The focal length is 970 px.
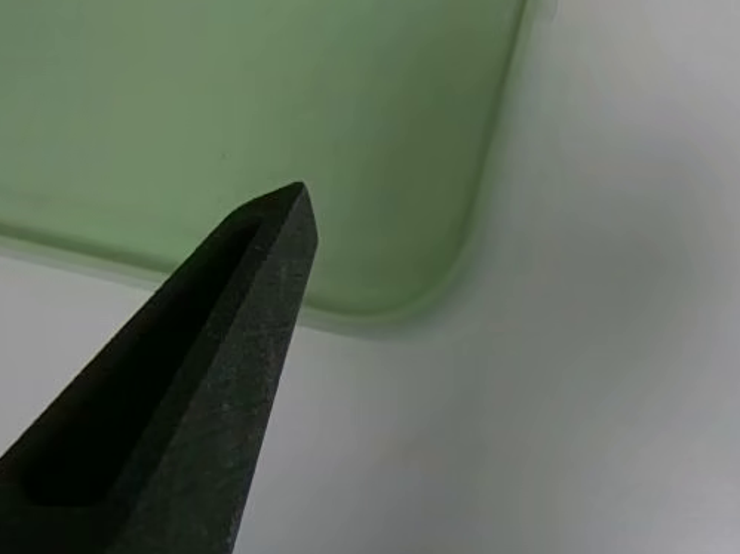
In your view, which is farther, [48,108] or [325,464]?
[48,108]

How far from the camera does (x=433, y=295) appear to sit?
30.0 cm

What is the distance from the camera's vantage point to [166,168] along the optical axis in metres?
0.329

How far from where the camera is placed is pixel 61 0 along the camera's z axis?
13.73 inches

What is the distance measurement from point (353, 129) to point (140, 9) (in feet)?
0.279

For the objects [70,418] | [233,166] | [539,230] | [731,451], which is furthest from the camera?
[233,166]

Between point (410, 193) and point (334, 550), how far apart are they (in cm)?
11.0

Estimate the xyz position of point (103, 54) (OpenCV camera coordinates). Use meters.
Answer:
(-0.085, -0.073, 0.342)

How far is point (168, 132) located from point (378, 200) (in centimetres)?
7.3

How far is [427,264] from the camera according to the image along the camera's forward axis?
0.991 ft

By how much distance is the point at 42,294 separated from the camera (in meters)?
0.335

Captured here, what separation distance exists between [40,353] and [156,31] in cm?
10.9

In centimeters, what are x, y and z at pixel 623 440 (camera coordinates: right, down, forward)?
(7.5, 4.9, 27.9)

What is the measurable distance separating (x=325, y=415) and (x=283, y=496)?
0.088 feet

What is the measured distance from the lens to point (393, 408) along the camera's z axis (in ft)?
0.980

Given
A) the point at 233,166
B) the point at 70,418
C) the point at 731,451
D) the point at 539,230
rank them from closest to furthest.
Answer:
the point at 70,418
the point at 731,451
the point at 539,230
the point at 233,166

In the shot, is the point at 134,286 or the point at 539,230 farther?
the point at 134,286

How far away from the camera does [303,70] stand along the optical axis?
32.2cm

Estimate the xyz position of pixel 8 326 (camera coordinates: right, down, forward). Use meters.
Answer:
(-0.110, 0.015, 0.336)

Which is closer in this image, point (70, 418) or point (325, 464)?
point (70, 418)

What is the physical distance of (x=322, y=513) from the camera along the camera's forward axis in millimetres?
299

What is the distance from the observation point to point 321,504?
0.984 feet

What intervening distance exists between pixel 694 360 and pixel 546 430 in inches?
1.94
